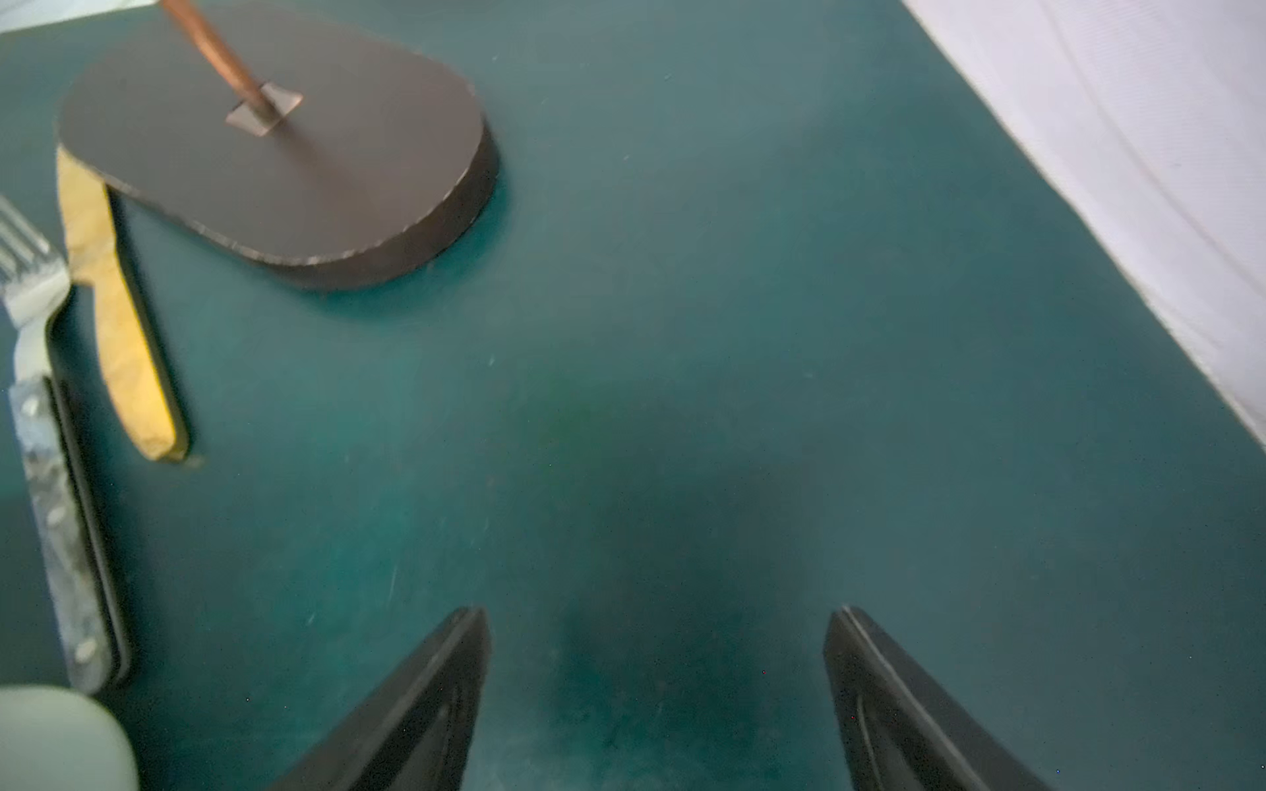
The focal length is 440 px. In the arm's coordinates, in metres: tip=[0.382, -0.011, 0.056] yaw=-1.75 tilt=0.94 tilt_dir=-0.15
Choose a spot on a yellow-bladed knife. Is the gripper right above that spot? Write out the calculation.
Yellow-bladed knife: pixel (117, 327)
Where the gripper would land: (663, 642)
Offset right in the picture ~ -0.222 m
Offset up in the picture ~ 0.102 m
Picture right, in the arm's axes = (cos(yaw), sin(yaw)) = (cos(-1.75), sin(-1.75)) = (-0.178, -0.984)
Picture up, in the arm's axes = (-sin(yaw), cos(yaw)) = (0.984, -0.178)
Move = offset right * picture right + offset up * picture up = -0.222 * (-0.178, -0.984) + 0.102 * (0.984, -0.178) = (0.140, 0.200) m
Goal = tip + move = (0.382, -0.011) + (0.140, 0.200) = (0.522, 0.189) m
Length of the move = sqrt(0.140**2 + 0.200**2) = 0.244 m
Lined up (within 0.02 m)? 0.244 >= 0.02, so no
